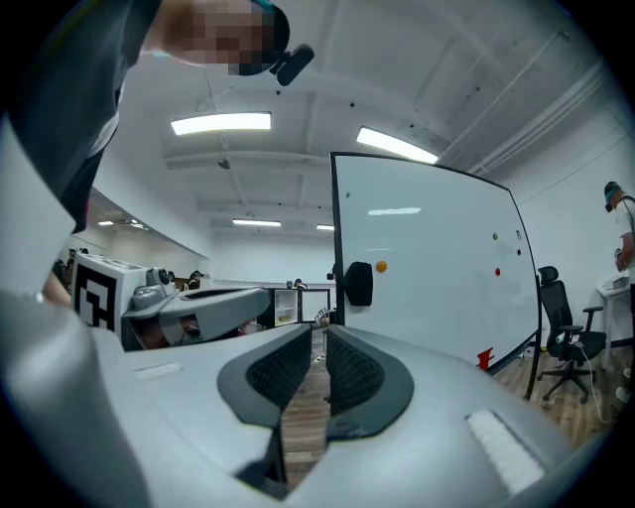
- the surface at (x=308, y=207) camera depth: 156.6 inches.
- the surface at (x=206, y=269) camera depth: 158.0 inches.
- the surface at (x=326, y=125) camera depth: 73.7 inches.
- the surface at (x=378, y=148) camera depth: 86.0 inches.
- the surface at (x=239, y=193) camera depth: 123.7 inches.
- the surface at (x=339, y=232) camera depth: 17.2 inches.
